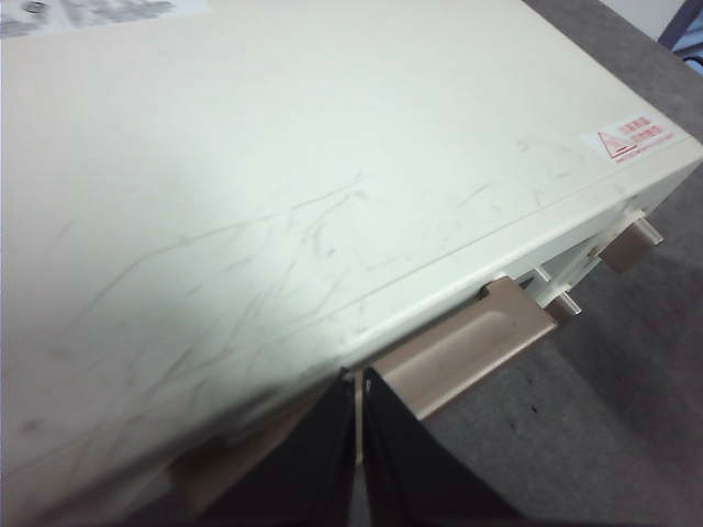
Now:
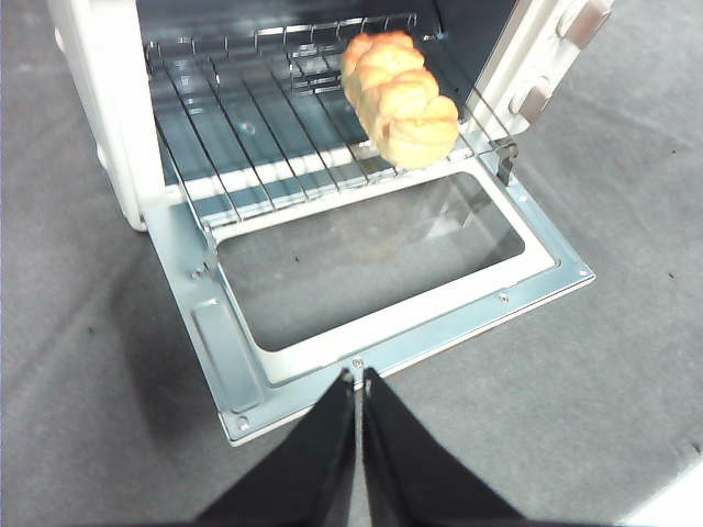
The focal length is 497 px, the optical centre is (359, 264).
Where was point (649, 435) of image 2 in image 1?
out of view
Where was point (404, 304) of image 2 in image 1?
out of view
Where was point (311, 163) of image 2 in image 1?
hidden
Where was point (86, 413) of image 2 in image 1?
out of view
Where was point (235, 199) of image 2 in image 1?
out of view
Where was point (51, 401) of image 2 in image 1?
out of view
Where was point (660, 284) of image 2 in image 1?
out of view
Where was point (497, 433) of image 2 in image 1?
out of view
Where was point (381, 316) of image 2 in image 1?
out of view
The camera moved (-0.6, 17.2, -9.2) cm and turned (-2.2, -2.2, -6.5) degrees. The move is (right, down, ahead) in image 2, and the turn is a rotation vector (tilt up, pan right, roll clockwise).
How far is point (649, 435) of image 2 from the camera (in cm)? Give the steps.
Match in image 1: out of view, so can't triangulate
Depth by eye: about 37.0 cm
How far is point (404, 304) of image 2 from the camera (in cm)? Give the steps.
Match in image 1: out of view, so can't triangulate
Depth by eye: about 33.6 cm
